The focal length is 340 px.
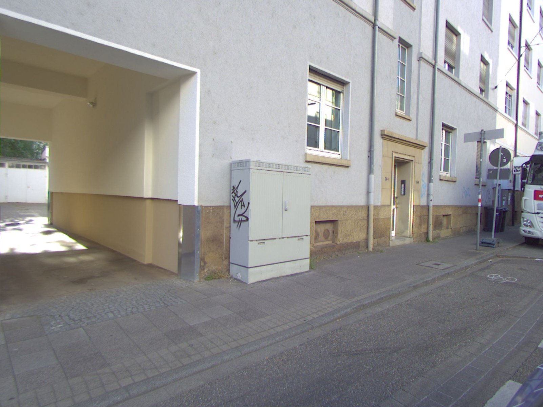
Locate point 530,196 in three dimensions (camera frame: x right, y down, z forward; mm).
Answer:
(8290, -211, 10611)

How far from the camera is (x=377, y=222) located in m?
8.59

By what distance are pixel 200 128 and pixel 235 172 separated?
33.3 inches

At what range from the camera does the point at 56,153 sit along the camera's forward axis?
1196 cm

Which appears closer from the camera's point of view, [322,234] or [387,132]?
[322,234]

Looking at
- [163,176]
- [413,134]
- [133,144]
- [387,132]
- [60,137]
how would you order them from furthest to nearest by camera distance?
[60,137] → [413,134] → [387,132] → [133,144] → [163,176]

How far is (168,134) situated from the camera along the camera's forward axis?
5.80m

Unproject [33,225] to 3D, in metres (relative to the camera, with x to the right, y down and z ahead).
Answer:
(-8.43, 0.76, 12.09)

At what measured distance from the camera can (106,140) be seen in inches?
309

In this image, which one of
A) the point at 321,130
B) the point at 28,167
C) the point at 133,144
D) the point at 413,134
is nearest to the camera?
the point at 133,144

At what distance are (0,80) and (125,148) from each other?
3.18 meters

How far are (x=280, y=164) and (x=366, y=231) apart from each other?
146 inches

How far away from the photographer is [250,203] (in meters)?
5.12

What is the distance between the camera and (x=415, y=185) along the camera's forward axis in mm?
9932

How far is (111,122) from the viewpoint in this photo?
761 cm

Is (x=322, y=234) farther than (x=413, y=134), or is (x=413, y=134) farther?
(x=413, y=134)

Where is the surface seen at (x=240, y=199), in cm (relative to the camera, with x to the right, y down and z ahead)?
(-49, -6, 546)

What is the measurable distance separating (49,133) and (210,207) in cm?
1056

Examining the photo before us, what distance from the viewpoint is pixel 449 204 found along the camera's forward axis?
38.2ft

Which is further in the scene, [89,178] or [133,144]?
[89,178]

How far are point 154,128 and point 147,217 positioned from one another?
1608 mm

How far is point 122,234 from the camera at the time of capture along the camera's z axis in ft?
24.0

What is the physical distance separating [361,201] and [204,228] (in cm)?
431
